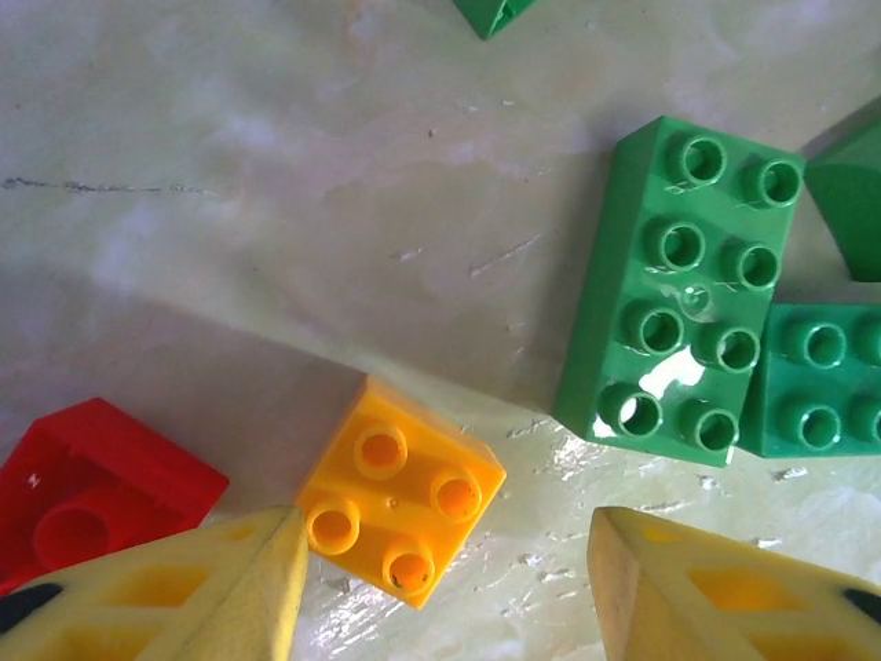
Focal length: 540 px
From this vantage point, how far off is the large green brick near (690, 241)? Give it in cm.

10.2

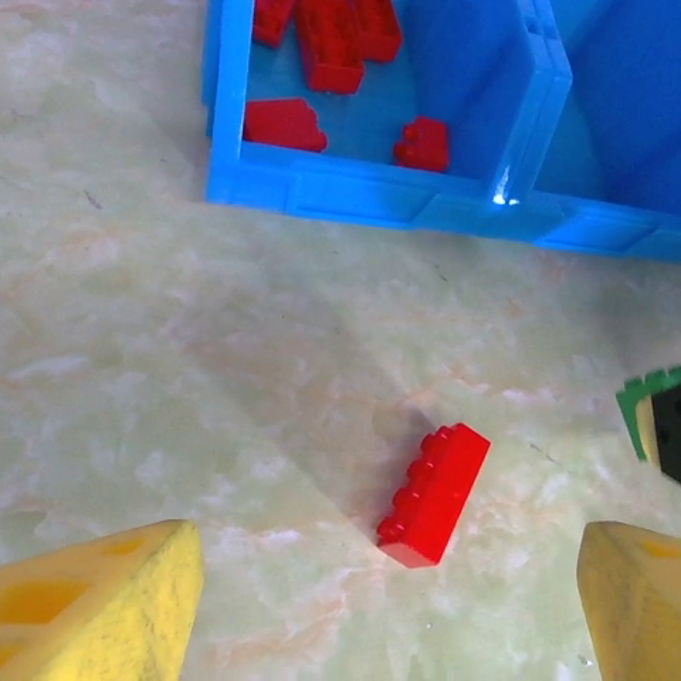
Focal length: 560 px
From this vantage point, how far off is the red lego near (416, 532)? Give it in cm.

23.8

